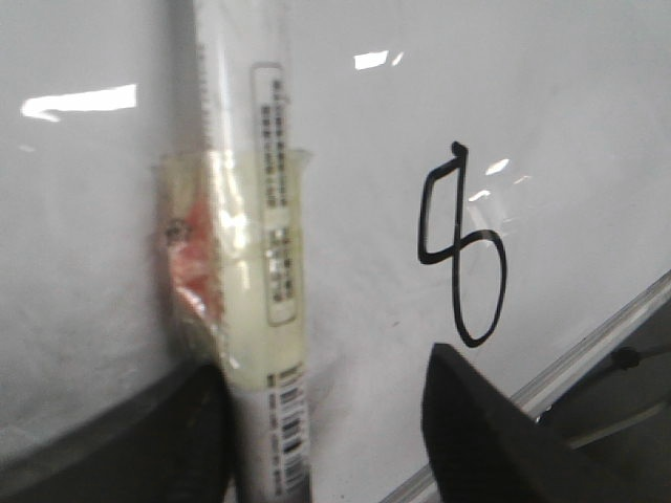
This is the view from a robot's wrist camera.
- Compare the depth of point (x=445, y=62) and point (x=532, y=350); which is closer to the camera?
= point (x=445, y=62)
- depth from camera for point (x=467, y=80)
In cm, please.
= 14.9
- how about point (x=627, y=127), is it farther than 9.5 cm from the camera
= Yes.
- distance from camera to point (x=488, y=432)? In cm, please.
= 7.9
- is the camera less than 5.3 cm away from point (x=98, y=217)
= No.
